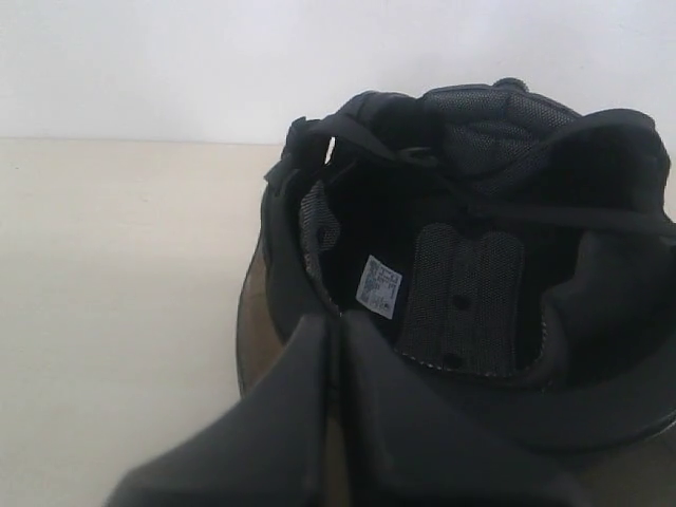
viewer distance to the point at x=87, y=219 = 496 mm.
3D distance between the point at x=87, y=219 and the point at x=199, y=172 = 136 mm.
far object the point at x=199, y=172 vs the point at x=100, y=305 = The point at x=199, y=172.
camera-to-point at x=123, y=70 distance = 594 mm.
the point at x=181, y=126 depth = 640 mm.
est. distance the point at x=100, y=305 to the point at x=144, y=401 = 104 mm.
